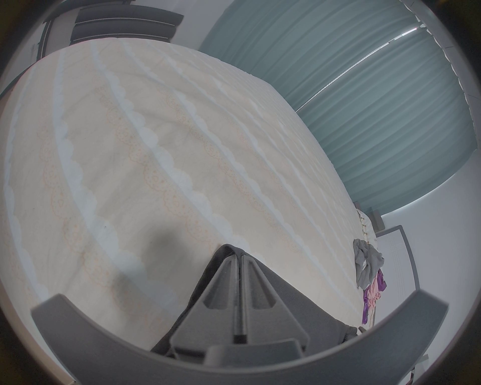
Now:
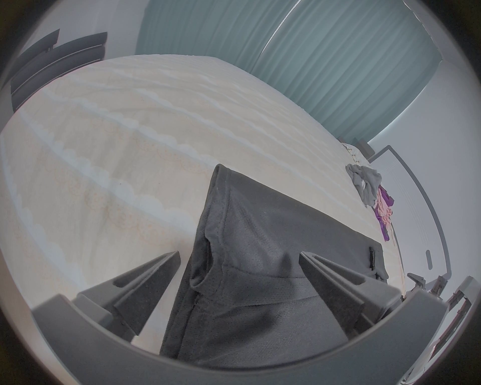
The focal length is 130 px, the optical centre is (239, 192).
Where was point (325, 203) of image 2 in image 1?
[321, 289]
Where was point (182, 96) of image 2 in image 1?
[223, 121]
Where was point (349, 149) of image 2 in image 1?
[362, 218]
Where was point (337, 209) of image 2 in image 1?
[330, 296]
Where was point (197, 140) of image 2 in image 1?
[217, 191]
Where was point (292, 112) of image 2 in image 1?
[323, 168]
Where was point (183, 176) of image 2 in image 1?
[183, 242]
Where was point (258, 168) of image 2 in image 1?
[270, 245]
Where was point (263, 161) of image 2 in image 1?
[279, 235]
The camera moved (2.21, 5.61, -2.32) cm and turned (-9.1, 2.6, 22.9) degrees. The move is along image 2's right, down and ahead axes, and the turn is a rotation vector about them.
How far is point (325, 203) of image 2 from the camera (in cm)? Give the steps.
In image 1: (321, 289)
Lens distortion: too large to triangulate
Estimated depth ≈ 23.0 cm
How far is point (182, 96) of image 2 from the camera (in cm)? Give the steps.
In image 1: (223, 121)
Lens distortion: too large to triangulate
Estimated depth ≈ 19.7 cm
